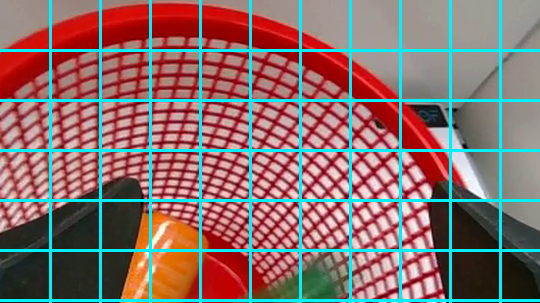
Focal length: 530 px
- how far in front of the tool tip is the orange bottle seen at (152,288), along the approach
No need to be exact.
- Roughly 6 cm.
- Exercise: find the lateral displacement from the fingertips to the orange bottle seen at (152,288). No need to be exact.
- 10 cm to the left.
